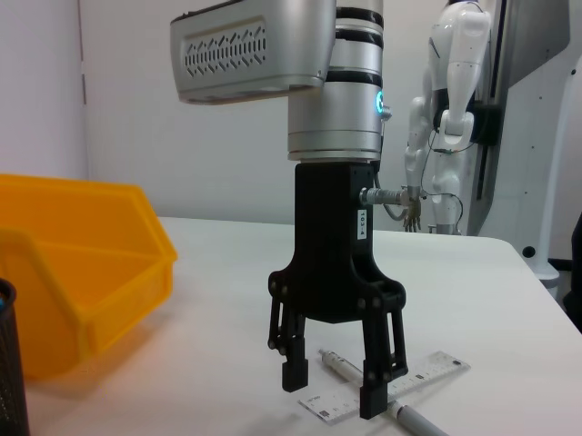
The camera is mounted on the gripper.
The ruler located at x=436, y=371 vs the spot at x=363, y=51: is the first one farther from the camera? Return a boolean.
true

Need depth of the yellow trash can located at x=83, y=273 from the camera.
approximately 0.508 meters

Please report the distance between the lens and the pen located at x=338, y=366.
approximately 0.421 meters

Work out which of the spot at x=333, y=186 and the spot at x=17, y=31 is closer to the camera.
the spot at x=333, y=186

